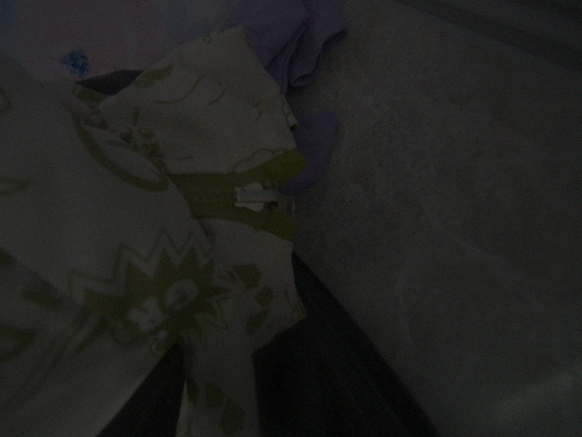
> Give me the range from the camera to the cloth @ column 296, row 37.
Maybe 17.7cm.
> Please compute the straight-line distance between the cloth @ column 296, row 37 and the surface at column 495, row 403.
I get 21.8cm.
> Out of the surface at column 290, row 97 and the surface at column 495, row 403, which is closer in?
The surface at column 495, row 403, by the look of it.
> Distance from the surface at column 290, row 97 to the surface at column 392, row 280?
It comes to 14.2cm.
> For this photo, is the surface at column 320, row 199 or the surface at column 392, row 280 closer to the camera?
Closer: the surface at column 392, row 280
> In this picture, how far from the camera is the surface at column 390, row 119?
It's roughly 15.9cm from the lens.
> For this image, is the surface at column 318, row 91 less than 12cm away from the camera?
no
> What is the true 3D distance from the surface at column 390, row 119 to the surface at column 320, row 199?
Approximately 6.0cm.
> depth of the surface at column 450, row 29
Close to 15.6cm.
